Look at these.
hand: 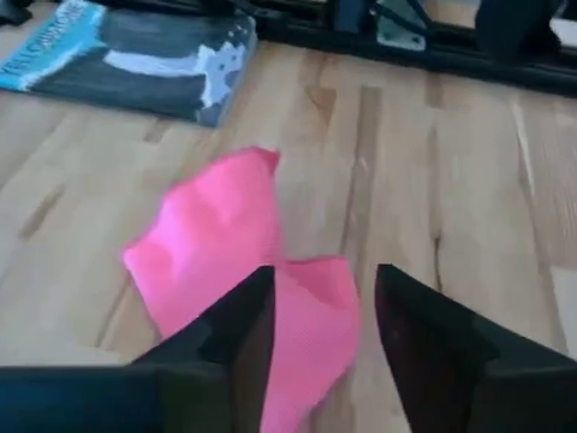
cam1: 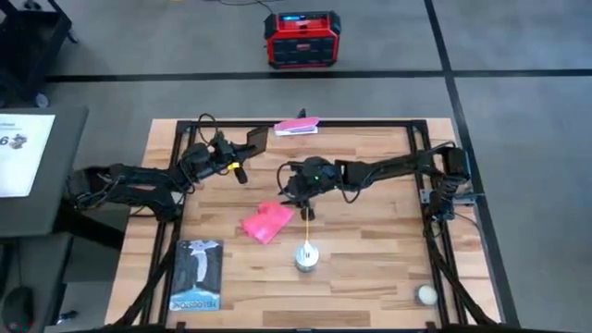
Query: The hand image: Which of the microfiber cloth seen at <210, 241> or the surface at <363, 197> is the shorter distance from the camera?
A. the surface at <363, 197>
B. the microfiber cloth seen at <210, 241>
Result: B.
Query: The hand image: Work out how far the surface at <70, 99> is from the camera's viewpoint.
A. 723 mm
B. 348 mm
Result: B.
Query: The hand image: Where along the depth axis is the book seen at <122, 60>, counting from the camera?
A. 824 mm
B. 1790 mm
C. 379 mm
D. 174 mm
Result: C.
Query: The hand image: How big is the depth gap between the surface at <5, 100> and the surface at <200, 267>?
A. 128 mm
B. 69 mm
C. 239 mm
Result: A.
